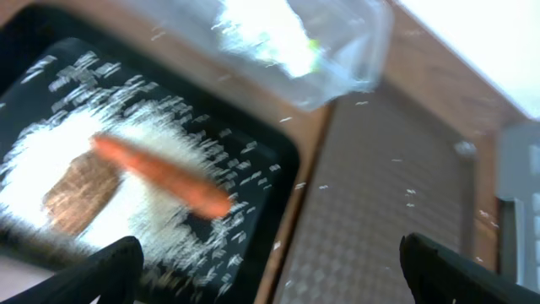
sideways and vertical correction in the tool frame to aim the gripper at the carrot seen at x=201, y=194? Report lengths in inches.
2 in left, 3 in down

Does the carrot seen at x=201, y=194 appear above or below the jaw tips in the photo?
above

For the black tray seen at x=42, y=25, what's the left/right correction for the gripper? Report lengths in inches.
8 in left

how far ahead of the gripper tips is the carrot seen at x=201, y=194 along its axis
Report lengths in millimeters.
131 mm

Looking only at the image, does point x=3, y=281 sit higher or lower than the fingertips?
lower

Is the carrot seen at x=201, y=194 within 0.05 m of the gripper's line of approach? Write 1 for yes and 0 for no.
0

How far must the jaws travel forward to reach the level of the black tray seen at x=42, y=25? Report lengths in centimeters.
18 cm

